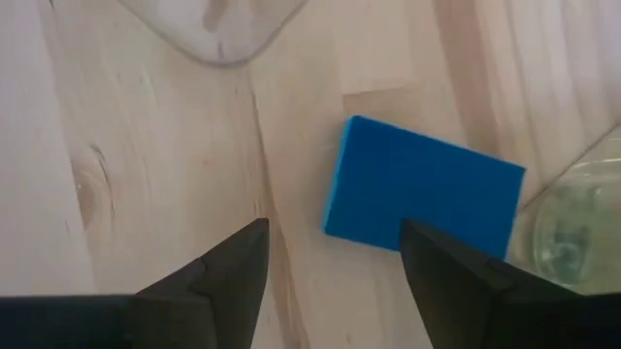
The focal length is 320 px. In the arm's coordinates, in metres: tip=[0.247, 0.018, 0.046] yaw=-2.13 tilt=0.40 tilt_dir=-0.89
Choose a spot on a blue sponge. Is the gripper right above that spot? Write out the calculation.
Blue sponge: at (408, 175)
Going straight down, the gripper lands at: (311, 213)
Error right in the picture ≈ 0.050 m
Error up in the picture ≈ 0.020 m
Picture right, in the arm's axes = (cos(yaw), sin(yaw)) = (cos(-2.13), sin(-2.13)) = (-0.531, -0.848)
Picture up, in the arm's axes = (-sin(yaw), cos(yaw)) = (0.848, -0.531)
Move = error right × picture right + error up × picture up = 0.050 × (-0.531, -0.848) + 0.020 × (0.848, -0.531) = (-0.010, -0.053) m
Goal = tip + move = (0.247, 0.018) + (-0.010, -0.053) = (0.237, -0.035) m
Distance to move = √((-0.010)² + (-0.053)²) = 0.054 m
Lined up (within 0.02 m)? 0.054 ≥ 0.02, so no
